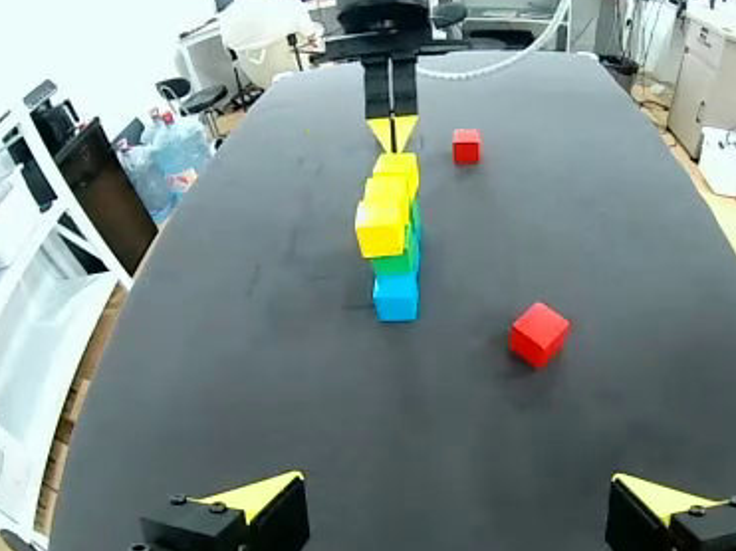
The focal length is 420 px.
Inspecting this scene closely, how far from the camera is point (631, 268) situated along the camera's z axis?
0.324 metres

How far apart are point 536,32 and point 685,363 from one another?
2999 mm

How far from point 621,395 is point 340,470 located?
0.681 ft

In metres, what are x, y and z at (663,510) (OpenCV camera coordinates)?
(0.060, 0.049, 0.061)

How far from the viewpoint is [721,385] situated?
0.227 m

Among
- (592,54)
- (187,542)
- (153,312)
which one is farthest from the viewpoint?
(592,54)

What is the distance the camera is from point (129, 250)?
1.788m

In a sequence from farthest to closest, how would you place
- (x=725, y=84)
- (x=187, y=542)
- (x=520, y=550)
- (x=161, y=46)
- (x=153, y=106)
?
(x=161, y=46), (x=153, y=106), (x=725, y=84), (x=520, y=550), (x=187, y=542)

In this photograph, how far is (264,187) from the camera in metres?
0.531

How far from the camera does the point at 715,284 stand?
0.952ft

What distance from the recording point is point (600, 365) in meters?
0.269

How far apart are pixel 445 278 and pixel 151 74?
9.374ft

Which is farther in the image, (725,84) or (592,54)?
(725,84)

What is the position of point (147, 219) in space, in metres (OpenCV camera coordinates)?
(-1.139, -0.314, 1.923)

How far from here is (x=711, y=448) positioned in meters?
0.198

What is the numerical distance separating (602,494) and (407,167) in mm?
285

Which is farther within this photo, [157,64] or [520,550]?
[157,64]

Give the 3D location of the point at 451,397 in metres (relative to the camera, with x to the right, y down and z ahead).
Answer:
(0.058, 0.086, 0.282)

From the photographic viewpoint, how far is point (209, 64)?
270.6 centimetres

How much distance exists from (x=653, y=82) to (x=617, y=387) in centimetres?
289.2

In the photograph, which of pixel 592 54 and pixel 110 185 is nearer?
pixel 592 54

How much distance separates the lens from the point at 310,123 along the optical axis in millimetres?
644

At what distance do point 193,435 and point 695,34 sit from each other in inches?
94.13
